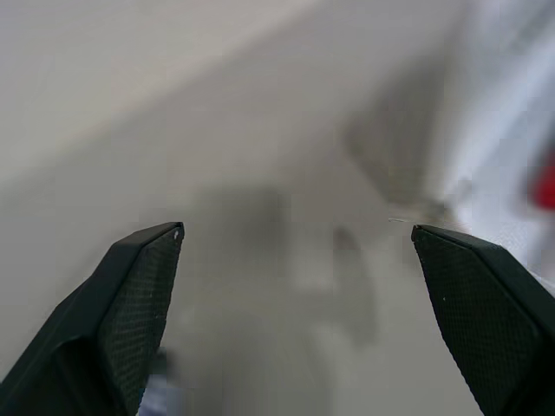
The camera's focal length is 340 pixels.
Q1. Pixel (120,282) is how far from the camera, in cm? Reply in plain English.
A1. 6.3 centimetres or so.

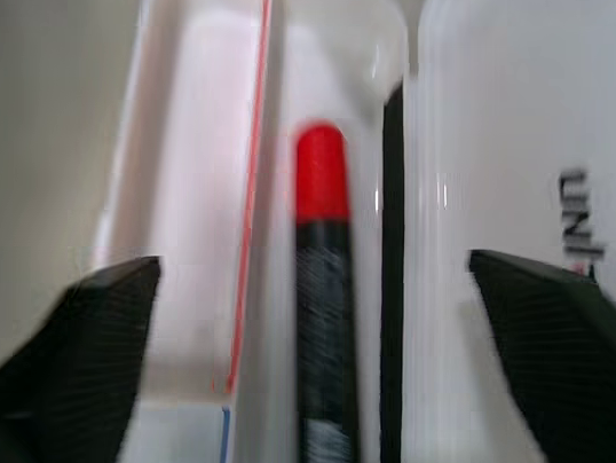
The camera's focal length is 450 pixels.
Q2. Pixel (128,336) is how far from the camera, in cm? Reply in plain English.
A2. 7.9 centimetres or so.

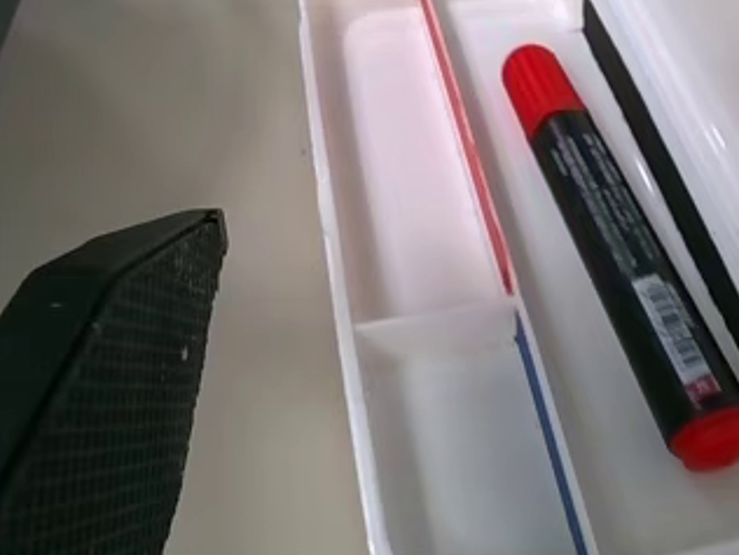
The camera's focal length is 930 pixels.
Q3. Pixel (387,55) is how far from the camera, in cm? Reply in plain English.
A3. 23.8 centimetres or so.

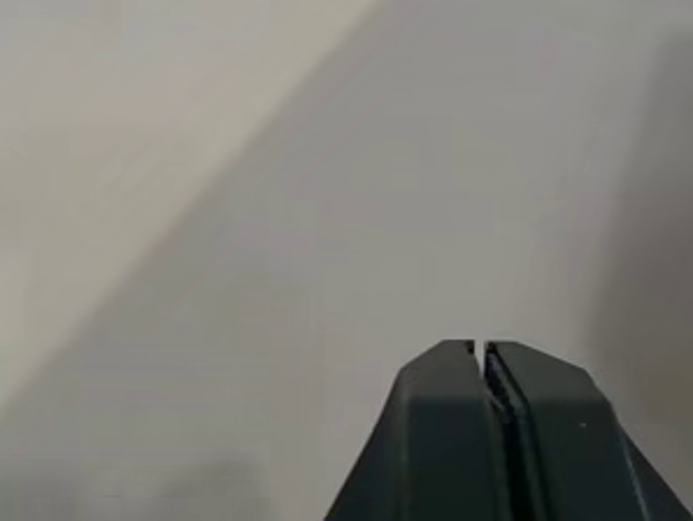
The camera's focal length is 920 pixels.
Q4. Pixel (229,177) is how far from the camera, in cm? Reply in plain English.
A4. 26.3 centimetres or so.

